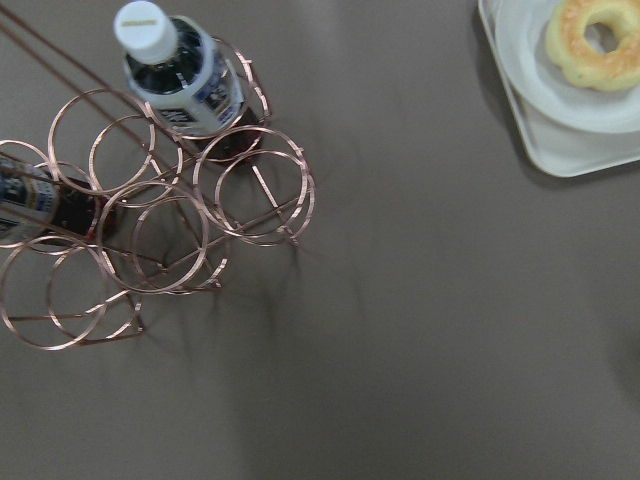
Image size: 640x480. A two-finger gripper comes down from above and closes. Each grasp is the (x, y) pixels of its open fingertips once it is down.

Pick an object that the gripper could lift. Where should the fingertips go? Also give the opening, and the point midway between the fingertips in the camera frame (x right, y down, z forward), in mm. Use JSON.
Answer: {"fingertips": [[90, 246], [114, 252]], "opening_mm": 23, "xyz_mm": [-199, 7, 425]}

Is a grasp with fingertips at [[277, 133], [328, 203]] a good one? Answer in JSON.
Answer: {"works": false, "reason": "blocked"}

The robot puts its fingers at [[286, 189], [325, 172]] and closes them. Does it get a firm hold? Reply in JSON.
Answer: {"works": true}

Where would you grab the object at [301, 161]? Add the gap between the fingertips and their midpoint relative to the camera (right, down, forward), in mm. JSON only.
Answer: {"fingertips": [[290, 183], [323, 175]], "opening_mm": 34, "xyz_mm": [-13, -63, 464]}

